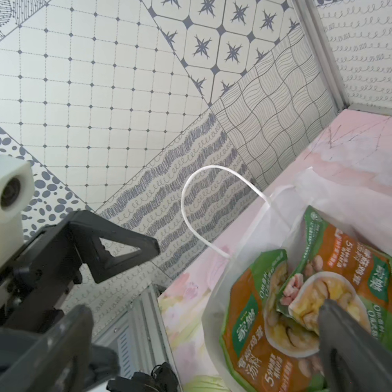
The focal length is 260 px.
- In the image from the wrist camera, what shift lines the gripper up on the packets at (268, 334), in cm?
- Right 6.9 cm / down 18.2 cm.
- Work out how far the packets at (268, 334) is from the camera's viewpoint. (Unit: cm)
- Roughly 27.4 cm.
